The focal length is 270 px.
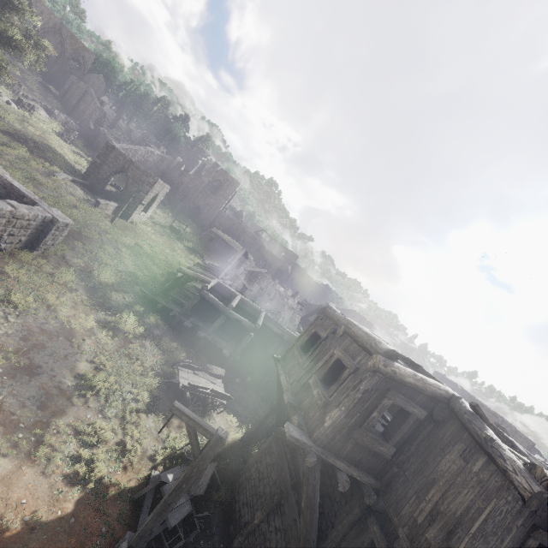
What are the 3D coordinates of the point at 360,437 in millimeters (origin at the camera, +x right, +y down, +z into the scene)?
(2136, 4009, 6734)

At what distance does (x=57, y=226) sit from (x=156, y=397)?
10271mm

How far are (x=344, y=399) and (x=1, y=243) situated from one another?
16.0 meters

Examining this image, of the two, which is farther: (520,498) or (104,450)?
(104,450)

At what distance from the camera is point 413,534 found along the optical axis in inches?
232

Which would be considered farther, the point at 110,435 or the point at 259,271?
the point at 259,271

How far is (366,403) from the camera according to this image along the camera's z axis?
6.78 meters

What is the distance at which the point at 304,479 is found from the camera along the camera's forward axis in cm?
681

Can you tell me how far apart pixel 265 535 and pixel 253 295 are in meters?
15.3

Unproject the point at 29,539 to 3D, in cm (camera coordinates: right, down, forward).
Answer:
(-572, 622, 641)

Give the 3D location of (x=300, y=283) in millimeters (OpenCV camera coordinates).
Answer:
(7428, 2801, 77938)

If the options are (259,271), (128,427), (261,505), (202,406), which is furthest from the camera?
(259,271)

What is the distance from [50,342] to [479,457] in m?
14.4

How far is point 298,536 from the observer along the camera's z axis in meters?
7.72

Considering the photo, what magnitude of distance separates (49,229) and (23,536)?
12.8m

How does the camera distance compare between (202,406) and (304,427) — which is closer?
(304,427)

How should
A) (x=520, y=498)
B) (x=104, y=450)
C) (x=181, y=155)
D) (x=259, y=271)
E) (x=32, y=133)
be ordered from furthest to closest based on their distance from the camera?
(x=181, y=155)
(x=32, y=133)
(x=259, y=271)
(x=104, y=450)
(x=520, y=498)

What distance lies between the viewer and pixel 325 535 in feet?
23.6

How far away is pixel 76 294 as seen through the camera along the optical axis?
14.4 meters

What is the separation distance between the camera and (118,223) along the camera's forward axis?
2720 cm

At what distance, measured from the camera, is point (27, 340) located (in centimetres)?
1037

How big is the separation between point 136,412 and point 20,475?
4.33 metres

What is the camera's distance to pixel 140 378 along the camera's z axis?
12969mm
